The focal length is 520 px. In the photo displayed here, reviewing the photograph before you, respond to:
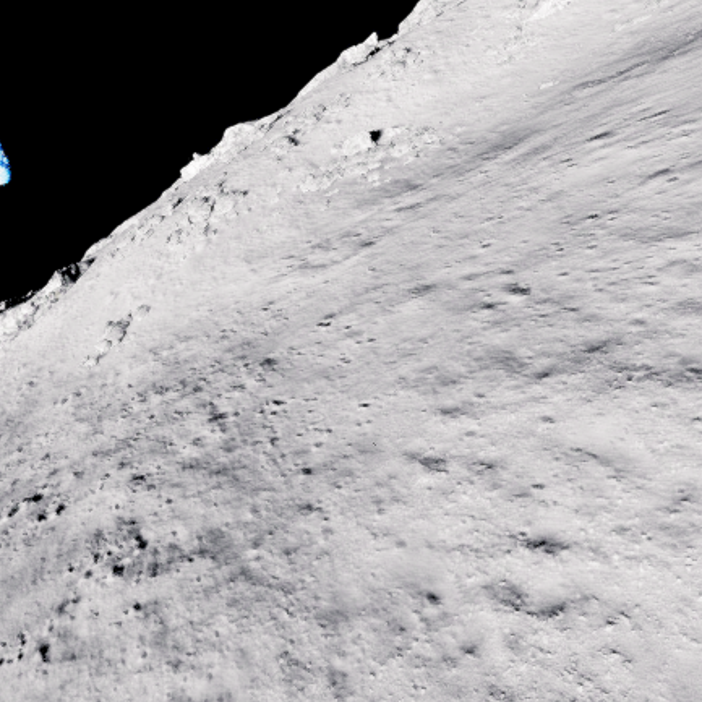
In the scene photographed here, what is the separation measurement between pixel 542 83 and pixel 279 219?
19627 millimetres

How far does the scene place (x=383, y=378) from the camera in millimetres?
15040

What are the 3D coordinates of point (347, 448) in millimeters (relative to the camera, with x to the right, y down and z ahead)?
(-23, 2435, 13568)

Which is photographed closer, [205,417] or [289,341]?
[205,417]

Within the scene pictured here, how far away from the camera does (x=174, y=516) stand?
15216mm

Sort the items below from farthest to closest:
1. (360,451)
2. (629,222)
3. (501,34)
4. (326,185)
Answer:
1. (501,34)
2. (326,185)
3. (629,222)
4. (360,451)

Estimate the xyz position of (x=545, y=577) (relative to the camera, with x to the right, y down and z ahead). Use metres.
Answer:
(3.16, 3.63, 8.42)

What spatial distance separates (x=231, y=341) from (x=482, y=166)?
598 inches

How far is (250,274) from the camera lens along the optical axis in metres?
32.1

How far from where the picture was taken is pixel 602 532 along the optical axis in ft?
27.6

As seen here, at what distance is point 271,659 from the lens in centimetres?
1005

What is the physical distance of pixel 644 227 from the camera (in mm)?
13594

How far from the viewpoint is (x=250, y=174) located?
43.5 meters

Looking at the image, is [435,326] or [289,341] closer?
[435,326]

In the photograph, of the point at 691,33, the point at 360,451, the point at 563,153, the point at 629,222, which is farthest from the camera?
the point at 691,33

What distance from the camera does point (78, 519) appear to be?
18260mm

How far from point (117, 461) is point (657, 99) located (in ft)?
83.7

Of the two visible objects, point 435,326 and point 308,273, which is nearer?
point 435,326

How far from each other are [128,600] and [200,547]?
6.27ft

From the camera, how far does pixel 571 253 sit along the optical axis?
14652 mm

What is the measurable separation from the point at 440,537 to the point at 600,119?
20.1 m

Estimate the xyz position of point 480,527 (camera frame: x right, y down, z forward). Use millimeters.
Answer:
(2450, 3254, 9760)

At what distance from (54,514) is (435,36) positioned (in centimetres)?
4675
